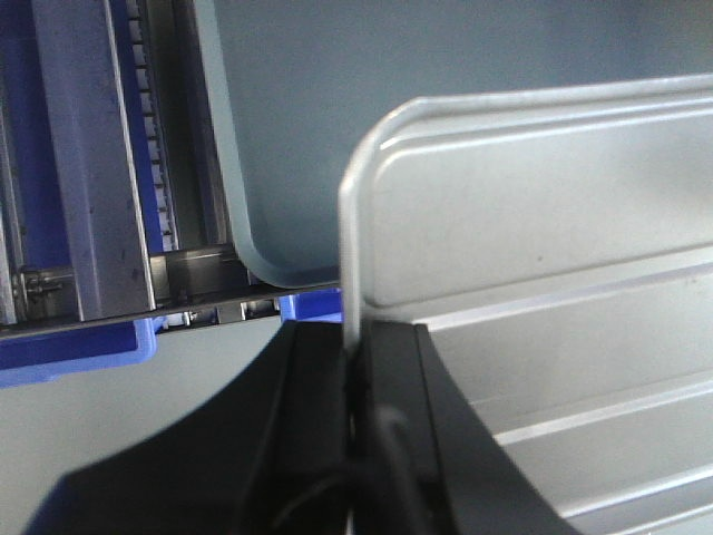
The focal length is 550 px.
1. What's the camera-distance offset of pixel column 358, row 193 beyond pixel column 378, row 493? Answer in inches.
I'd say 2.1 in.
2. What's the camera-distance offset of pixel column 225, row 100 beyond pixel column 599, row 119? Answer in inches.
I'd say 5.2 in.
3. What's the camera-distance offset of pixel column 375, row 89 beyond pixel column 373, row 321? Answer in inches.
I'd say 8.6 in.
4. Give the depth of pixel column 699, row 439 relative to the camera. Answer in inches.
I'd estimate 7.4 in.
